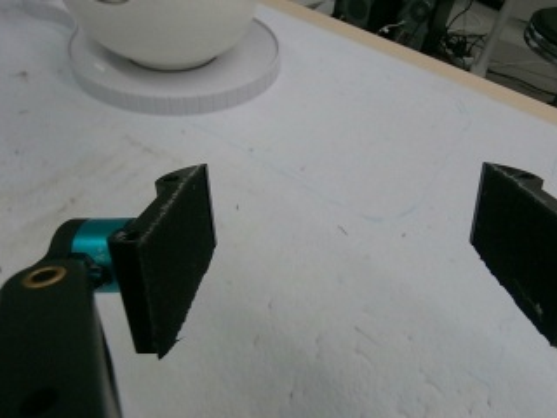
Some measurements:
### Let me know the depth of the bare white mat located at (x=354, y=288).
1: 62.9 centimetres 2: 19.1 centimetres 3: 28.4 centimetres 4: 42.3 centimetres
2

### Depth-wise, which is further back, the spot at (x=77, y=140) or the spot at (x=190, y=222)?
1: the spot at (x=190, y=222) 2: the spot at (x=77, y=140)
2

### What is the Euclidean distance between the spot at (x=335, y=349) and the bare white mat located at (x=354, y=288)?
1: 6.5 centimetres 2: 12.4 centimetres 3: 3.4 centimetres
3

### What is the Euclidean distance between the spot at (x=190, y=222) and the spot at (x=16, y=159)?
1: 19.9 centimetres 2: 43.7 centimetres
1

### Say the depth of the spot at (x=423, y=232).
1: 5.1 centimetres 2: 21.7 centimetres 3: 10.5 centimetres 4: 2.5 centimetres
2

### Which one is less deep in the scene, the spot at (x=16, y=159) or the spot at (x=430, y=40)?
1: the spot at (x=430, y=40) 2: the spot at (x=16, y=159)
2

### The spot at (x=291, y=204) vs the spot at (x=335, y=349): how much deeper into the scene is the first?
1: 5.7 centimetres 2: 12.2 centimetres 3: 2.7 centimetres
1

### Give the 3D distance separating the spot at (x=430, y=40) and the spot at (x=291, y=204).
1: 172.5 centimetres 2: 340.4 centimetres 3: 671.7 centimetres
1

